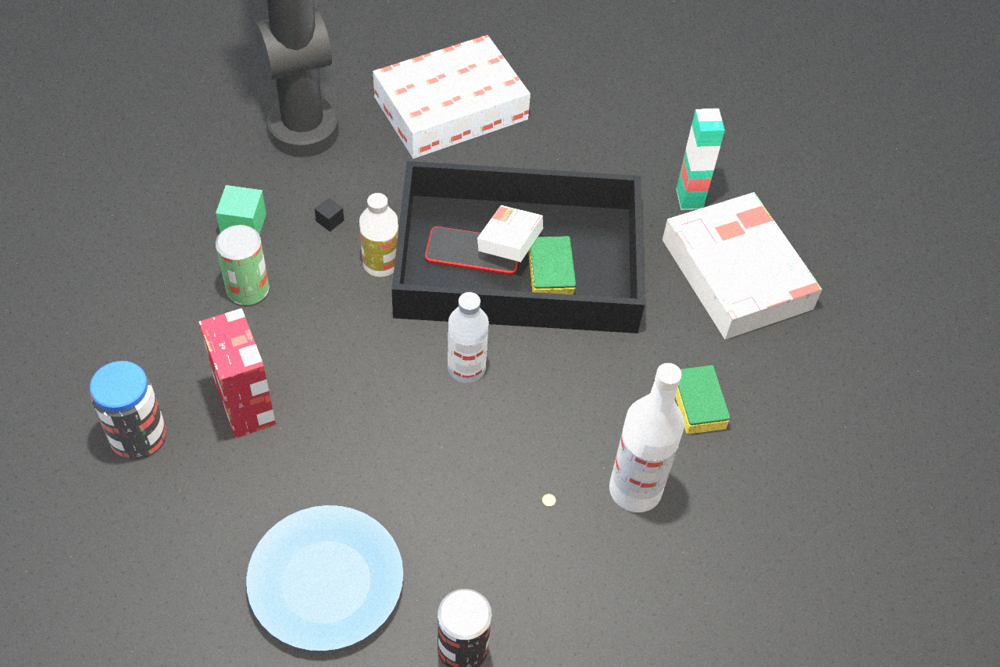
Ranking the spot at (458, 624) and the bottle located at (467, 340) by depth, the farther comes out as the bottle located at (467, 340).
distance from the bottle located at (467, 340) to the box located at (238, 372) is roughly 0.32 metres
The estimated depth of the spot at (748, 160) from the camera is 2.13 metres.
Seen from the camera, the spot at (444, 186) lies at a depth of 2.03 metres.
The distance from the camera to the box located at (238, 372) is 1.65 metres.
